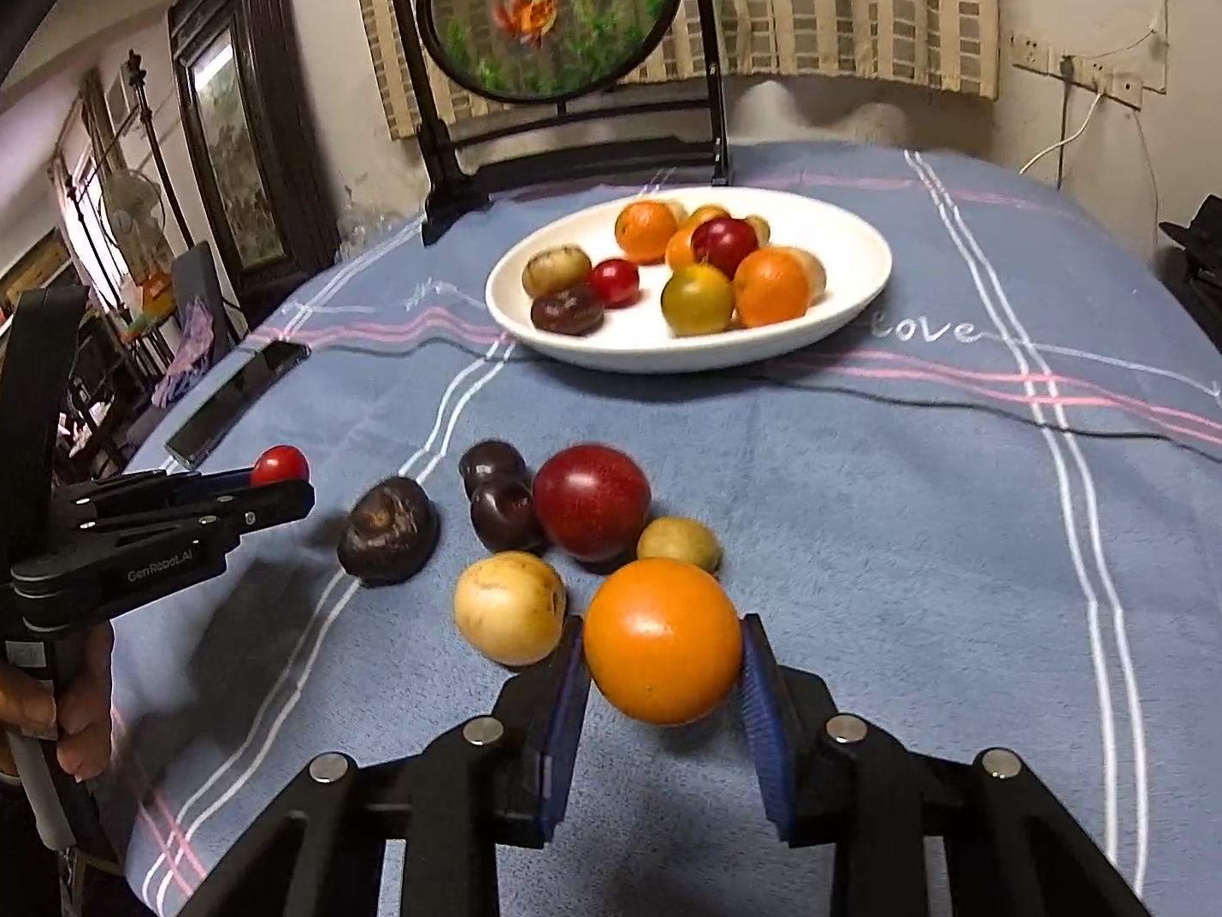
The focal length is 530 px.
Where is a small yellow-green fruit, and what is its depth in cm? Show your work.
Position in the image: (680, 541)
Edge pixels: (641, 533), (722, 551)
Size in pixels = √((722 − 641)² + (551 − 533)²) = 83 px
Physical size ≈ 2.8 cm
Distance from the camera = focal length × physical size / size in pixels = 530 × 2.8 / 83 = 17.9 cm
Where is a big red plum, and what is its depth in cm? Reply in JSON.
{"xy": [591, 502], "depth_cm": 17.0}
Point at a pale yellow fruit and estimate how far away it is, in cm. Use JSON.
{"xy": [510, 609], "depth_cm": 14.9}
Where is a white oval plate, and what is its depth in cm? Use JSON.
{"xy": [852, 234], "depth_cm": 31.0}
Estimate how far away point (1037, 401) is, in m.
0.211
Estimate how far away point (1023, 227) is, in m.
0.344
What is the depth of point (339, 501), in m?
0.239
